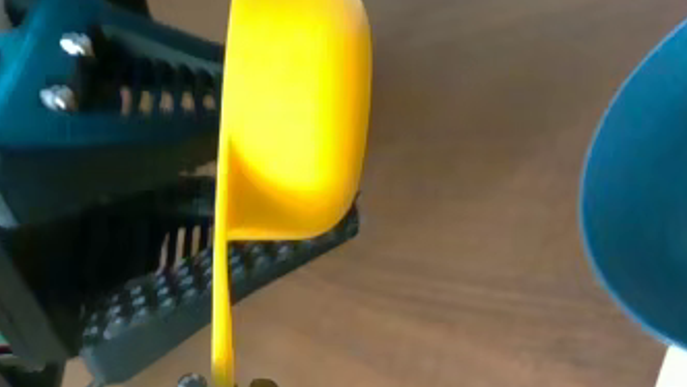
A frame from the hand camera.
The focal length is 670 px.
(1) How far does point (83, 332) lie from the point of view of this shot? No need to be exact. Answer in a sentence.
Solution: Point (83, 332) sits about 0.16 m away.
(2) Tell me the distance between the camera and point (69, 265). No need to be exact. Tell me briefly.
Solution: About 0.16 m.
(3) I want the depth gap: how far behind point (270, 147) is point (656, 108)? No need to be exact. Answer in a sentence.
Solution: Point (656, 108) is farther by 0.21 m.
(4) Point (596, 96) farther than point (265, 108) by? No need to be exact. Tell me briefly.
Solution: About 0.38 m further away.
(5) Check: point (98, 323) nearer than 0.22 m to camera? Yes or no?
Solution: yes
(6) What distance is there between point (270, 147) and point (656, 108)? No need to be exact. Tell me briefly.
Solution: approx 0.26 m
